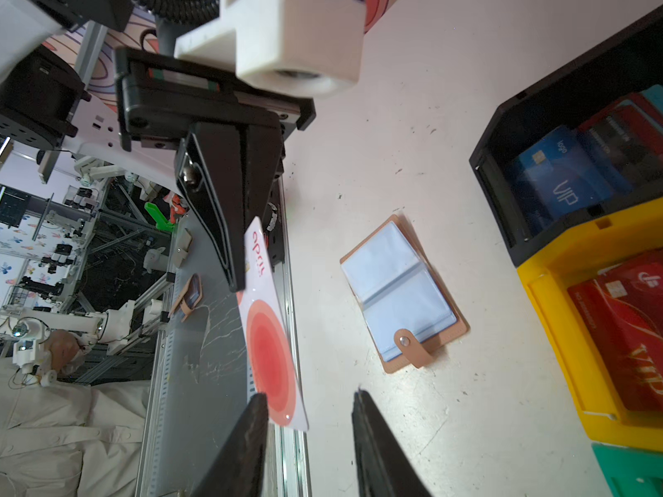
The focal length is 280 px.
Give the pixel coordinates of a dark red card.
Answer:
[651,340]

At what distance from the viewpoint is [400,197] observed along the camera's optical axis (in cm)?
39.4

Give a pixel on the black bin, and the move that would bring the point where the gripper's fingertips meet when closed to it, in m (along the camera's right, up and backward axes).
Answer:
[487,150], offset (0.161, 0.141, -0.194)

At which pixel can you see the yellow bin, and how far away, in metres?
[551, 301], 0.227 metres

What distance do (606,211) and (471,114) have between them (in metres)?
0.215

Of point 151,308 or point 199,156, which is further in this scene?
point 151,308

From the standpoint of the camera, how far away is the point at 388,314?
0.344 metres

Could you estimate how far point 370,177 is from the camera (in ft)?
1.448

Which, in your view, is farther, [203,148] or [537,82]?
[537,82]

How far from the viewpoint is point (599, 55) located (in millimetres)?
222

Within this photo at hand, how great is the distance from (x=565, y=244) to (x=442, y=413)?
0.185 m

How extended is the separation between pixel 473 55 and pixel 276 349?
1.439 ft

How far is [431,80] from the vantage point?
0.418 m

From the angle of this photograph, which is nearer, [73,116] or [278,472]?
[73,116]

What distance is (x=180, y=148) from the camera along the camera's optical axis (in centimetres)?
14.6

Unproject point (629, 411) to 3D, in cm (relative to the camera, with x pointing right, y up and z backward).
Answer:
(20.5, -10.5, -21.0)

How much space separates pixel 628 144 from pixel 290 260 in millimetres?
424

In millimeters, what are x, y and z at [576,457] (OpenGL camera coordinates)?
(184, -148, -226)

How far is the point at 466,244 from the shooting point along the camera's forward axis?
320mm

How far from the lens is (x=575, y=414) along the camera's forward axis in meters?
0.233
